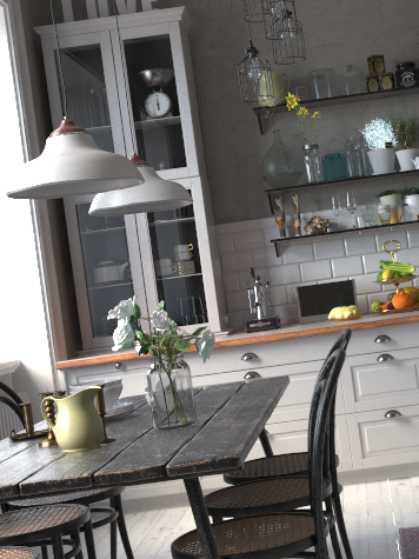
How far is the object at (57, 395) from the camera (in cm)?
308.5
